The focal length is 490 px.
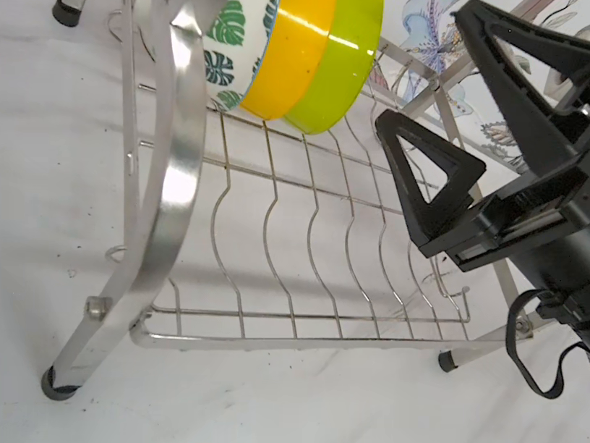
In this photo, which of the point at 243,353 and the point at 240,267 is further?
the point at 240,267

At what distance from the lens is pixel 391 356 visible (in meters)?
0.381

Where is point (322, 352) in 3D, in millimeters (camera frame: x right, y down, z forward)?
(20, 87, 339)

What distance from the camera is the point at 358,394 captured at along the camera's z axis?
13.46 inches

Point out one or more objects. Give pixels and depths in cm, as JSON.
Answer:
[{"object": "orange-yellow bowl", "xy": [301, 22], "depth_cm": 25.4}, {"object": "green-leaf white bowl", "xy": [232, 29], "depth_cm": 23.3}]

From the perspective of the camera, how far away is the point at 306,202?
1.320ft

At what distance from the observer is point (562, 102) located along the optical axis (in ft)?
0.697

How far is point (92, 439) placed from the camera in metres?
0.231

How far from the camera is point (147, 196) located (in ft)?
0.500

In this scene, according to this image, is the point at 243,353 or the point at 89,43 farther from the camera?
the point at 89,43

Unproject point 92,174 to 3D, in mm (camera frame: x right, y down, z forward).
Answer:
(-119, -25, 296)

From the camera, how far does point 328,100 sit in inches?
11.44

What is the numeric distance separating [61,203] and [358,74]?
18.0 cm

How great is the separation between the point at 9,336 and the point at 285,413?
157 mm

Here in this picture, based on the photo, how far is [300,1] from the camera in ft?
0.827

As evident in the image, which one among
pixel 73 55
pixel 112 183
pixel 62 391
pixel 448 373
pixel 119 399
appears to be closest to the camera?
pixel 62 391

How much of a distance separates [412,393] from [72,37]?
1.120 feet

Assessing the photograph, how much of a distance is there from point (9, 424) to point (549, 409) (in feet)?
1.600
